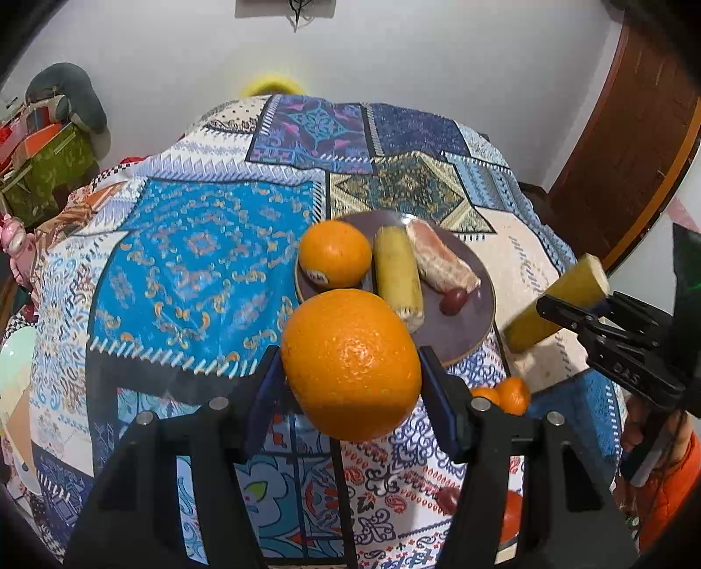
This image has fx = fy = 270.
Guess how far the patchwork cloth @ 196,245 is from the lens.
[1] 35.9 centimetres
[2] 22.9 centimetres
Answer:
[2]
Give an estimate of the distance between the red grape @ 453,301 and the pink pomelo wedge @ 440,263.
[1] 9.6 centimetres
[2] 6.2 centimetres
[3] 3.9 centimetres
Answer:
[3]
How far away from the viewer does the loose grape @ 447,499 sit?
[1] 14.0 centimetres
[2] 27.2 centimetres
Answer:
[1]
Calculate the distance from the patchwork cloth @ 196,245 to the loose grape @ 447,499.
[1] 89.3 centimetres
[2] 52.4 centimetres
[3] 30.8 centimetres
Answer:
[3]
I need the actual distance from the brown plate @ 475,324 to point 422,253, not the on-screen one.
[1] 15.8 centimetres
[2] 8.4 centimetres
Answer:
[2]
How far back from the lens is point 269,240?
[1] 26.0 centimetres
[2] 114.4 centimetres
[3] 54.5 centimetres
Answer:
[1]
